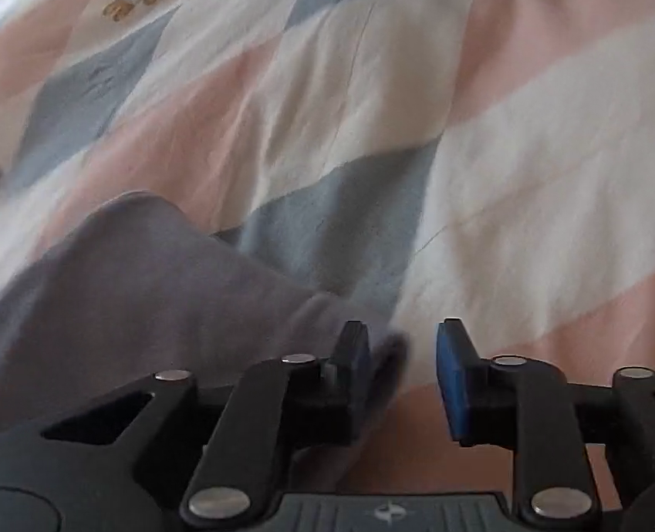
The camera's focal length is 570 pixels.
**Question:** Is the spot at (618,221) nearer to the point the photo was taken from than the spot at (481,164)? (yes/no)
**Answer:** Yes

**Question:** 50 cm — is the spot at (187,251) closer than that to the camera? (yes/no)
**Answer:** Yes

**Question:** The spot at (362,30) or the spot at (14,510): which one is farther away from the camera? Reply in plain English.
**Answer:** I think the spot at (362,30).

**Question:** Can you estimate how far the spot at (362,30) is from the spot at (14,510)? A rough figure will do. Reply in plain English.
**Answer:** Roughly 33 cm.

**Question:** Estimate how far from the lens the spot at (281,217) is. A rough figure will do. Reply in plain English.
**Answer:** 29 cm or so.

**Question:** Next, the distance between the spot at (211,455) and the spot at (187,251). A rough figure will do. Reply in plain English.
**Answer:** Best guess: 17 cm.

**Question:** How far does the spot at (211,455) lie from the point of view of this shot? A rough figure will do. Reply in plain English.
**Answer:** Around 7 cm.

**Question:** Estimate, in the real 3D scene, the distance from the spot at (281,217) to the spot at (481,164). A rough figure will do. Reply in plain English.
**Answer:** That's roughly 10 cm.

